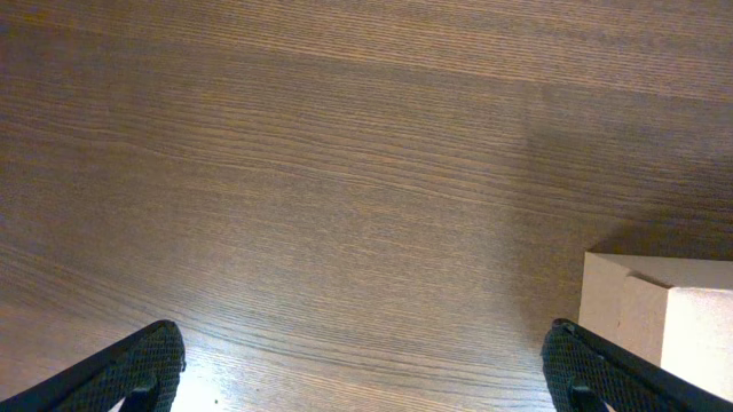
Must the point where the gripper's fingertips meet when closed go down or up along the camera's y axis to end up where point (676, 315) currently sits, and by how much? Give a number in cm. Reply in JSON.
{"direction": "down", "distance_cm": 2.5}

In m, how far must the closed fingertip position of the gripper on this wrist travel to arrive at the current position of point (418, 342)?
0.246

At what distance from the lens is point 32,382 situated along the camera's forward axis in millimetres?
378

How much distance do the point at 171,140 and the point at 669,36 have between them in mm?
426

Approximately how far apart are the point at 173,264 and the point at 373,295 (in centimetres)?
19.2

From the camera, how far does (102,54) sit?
0.350 meters

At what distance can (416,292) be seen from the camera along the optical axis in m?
0.321

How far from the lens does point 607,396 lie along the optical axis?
0.072 meters

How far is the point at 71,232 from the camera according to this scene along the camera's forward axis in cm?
36.3

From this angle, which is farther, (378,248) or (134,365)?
(378,248)

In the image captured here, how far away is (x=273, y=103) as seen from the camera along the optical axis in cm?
32.9

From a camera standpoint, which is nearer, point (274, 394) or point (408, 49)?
point (408, 49)

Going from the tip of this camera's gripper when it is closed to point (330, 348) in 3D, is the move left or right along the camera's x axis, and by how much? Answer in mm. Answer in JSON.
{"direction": "left", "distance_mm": 33}

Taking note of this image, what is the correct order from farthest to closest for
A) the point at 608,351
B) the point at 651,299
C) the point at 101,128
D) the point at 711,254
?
the point at 101,128 > the point at 711,254 > the point at 651,299 > the point at 608,351

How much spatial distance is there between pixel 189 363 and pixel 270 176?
0.196 meters

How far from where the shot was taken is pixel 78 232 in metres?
0.362

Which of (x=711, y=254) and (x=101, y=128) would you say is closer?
(x=711, y=254)

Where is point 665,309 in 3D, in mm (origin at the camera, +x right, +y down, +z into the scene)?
(160, 55, 198)

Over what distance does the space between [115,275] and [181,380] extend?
4.76 inches

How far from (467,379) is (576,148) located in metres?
0.213

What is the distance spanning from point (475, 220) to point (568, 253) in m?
0.079

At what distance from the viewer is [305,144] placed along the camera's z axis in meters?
0.327

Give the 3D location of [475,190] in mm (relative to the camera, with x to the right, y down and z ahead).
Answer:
(90, -14, 310)

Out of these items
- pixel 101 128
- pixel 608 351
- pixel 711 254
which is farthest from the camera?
pixel 101 128

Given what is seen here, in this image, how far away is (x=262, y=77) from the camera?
32.9 centimetres

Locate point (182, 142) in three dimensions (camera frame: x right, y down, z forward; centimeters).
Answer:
(-17.1, -6.0, 34.3)

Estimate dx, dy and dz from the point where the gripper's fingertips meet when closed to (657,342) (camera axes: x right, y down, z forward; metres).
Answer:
(0.161, 0.041, 0.107)
